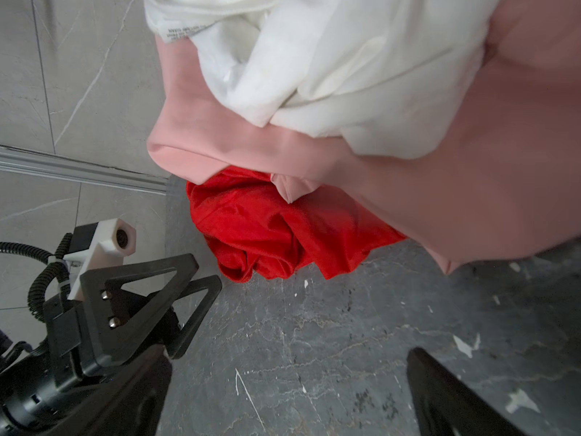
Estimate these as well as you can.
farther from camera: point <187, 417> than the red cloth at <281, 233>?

yes

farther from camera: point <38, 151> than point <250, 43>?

yes

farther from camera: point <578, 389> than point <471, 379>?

no

